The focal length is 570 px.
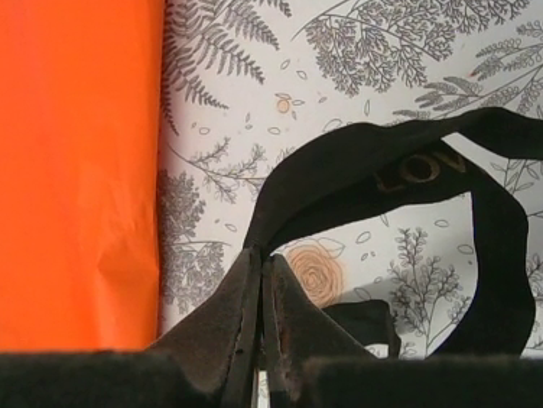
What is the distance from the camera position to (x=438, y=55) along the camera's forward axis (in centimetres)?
24.8

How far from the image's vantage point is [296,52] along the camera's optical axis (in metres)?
0.292

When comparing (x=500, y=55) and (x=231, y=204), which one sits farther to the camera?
(x=231, y=204)

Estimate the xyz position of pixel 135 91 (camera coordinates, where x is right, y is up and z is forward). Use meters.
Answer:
(-0.079, 0.065, 0.327)

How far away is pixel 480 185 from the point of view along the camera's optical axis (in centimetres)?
23.9

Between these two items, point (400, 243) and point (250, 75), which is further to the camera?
point (250, 75)

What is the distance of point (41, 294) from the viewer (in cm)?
38.5

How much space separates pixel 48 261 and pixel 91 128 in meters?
0.100

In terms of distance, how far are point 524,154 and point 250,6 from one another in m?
0.164

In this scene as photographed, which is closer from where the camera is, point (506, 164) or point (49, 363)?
point (49, 363)

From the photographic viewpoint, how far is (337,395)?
0.033 m

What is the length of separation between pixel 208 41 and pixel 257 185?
0.090 metres

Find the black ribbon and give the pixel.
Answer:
(381, 156)

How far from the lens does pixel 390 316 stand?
0.271m

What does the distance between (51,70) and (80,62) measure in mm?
27

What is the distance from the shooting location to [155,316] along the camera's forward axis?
363 millimetres

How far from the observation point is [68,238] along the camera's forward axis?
358 millimetres

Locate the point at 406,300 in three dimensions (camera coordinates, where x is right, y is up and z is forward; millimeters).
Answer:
(63, -45, 267)
